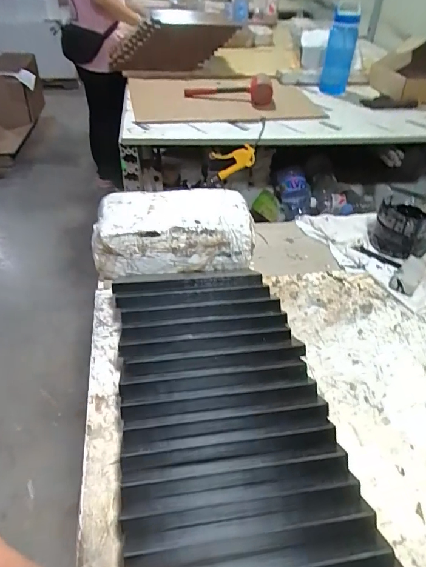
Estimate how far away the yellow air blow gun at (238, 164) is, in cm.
118.7
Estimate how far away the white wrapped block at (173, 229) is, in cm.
62.9
